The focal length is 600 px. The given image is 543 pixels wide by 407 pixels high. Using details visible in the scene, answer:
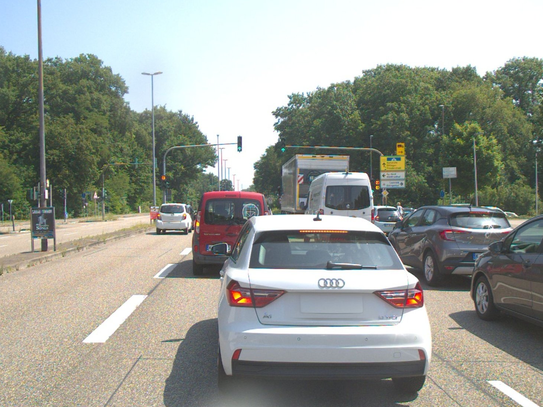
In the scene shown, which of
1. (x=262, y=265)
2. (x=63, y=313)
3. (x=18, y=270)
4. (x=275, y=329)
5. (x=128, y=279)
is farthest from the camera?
(x=18, y=270)

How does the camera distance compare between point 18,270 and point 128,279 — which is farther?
point 18,270

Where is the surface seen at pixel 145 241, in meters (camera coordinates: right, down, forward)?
(-5.21, 1.49, 24.62)

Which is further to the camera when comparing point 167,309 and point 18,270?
point 18,270

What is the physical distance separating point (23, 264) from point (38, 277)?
1.62 m

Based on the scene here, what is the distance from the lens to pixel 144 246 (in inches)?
845

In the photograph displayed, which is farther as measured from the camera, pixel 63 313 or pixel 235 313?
pixel 63 313

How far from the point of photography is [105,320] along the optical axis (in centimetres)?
777

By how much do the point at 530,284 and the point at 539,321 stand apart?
0.45 metres

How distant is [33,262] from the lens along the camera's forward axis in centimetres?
1426

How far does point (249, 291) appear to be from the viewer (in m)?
4.59

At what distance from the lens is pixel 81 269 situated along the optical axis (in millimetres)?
13750

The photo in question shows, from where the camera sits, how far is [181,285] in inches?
446

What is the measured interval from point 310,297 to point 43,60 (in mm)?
15601

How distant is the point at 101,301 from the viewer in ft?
30.5

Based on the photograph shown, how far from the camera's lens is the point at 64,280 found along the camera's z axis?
466 inches

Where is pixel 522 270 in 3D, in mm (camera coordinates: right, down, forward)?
(3054, 777, 7397)

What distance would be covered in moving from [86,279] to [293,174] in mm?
18955

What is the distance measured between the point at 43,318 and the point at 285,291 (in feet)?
15.7

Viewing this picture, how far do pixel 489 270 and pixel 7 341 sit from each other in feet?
20.7

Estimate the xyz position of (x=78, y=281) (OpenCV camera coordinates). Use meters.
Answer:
(-3.77, 1.46, 11.61)

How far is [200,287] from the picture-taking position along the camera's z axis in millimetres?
11076

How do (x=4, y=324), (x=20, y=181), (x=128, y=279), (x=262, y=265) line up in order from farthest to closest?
1. (x=20, y=181)
2. (x=128, y=279)
3. (x=4, y=324)
4. (x=262, y=265)
